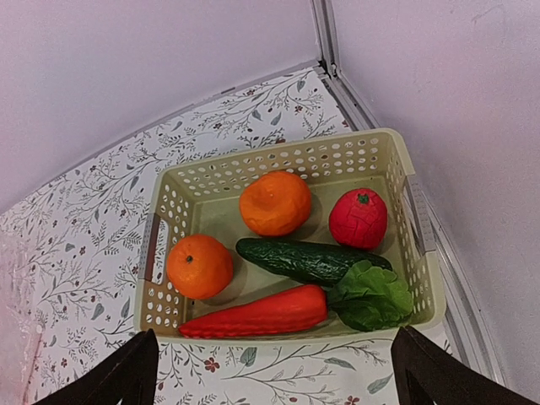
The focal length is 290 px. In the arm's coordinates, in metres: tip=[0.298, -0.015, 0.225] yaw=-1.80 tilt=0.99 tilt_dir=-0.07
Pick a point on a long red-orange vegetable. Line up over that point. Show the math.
Long red-orange vegetable: at (295, 310)
Where the gripper would land: (322, 350)
Error right in the picture ~ -0.020 m
Error up in the picture ~ 0.042 m
Picture right, in the arm's axes = (cos(yaw), sin(yaw)) = (cos(-1.80), sin(-1.80)) = (-0.227, -0.974)
Picture up, in the arm's axes = (-sin(yaw), cos(yaw)) = (0.974, -0.227)
Move = error right * picture right + error up * picture up = -0.020 * (-0.227, -0.974) + 0.042 * (0.974, -0.227) = (0.045, 0.010) m
New position = tip + move = (0.298, -0.015) + (0.045, 0.010) = (0.343, -0.005) m
Length of the move = sqrt(0.045**2 + 0.010**2) = 0.046 m
Lined up to begin with (within 0.02 m)? 0.046 >= 0.02, so no
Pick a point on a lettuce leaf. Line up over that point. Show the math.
Lettuce leaf: at (369, 299)
Where the gripper would land: (322, 350)
Error right in the picture ~ 0.052 m
Error up in the picture ~ 0.044 m
Picture right, in the arm's axes = (cos(yaw), sin(yaw)) = (cos(-1.80), sin(-1.80)) = (-0.227, -0.974)
Picture up, in the arm's axes = (-sin(yaw), cos(yaw)) = (0.974, -0.227)
Move = error right * picture right + error up * picture up = 0.052 * (-0.227, -0.974) + 0.044 * (0.974, -0.227) = (0.031, -0.061) m
New position = tip + move = (0.298, -0.015) + (0.031, -0.061) = (0.329, -0.076) m
Length of the move = sqrt(0.031**2 + (-0.061)**2) = 0.068 m
Lined up to begin with (within 0.02 m)? 0.068 >= 0.02, so no
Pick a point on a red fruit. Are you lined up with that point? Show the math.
Red fruit: at (359, 215)
Where the gripper would land: (322, 350)
Error right in the picture ~ 0.051 m
Error up in the picture ~ 0.122 m
Picture right, in the arm's axes = (cos(yaw), sin(yaw)) = (cos(-1.80), sin(-1.80)) = (-0.227, -0.974)
Picture up, in the arm's axes = (-sin(yaw), cos(yaw)) = (0.974, -0.227)
Move = error right * picture right + error up * picture up = 0.051 * (-0.227, -0.974) + 0.122 * (0.974, -0.227) = (0.107, -0.077) m
New position = tip + move = (0.298, -0.015) + (0.107, -0.077) = (0.405, -0.092) m
Length of the move = sqrt(0.107**2 + (-0.077)**2) = 0.132 m
Lined up (within 0.02 m)? 0.132 >= 0.02, so no
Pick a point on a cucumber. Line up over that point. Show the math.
Cucumber: at (310, 263)
Where the gripper would land: (322, 350)
Error right in the picture ~ -0.003 m
Error up in the picture ~ 0.088 m
Picture right, in the arm's axes = (cos(yaw), sin(yaw)) = (cos(-1.80), sin(-1.80)) = (-0.227, -0.974)
Picture up, in the arm's axes = (-sin(yaw), cos(yaw)) = (0.974, -0.227)
Move = error right * picture right + error up * picture up = -0.003 * (-0.227, -0.974) + 0.088 * (0.974, -0.227) = (0.086, -0.017) m
New position = tip + move = (0.298, -0.015) + (0.086, -0.017) = (0.384, -0.032) m
Length of the move = sqrt(0.086**2 + (-0.017)**2) = 0.088 m
Lined up to begin with (within 0.02 m)? 0.088 >= 0.02, so no
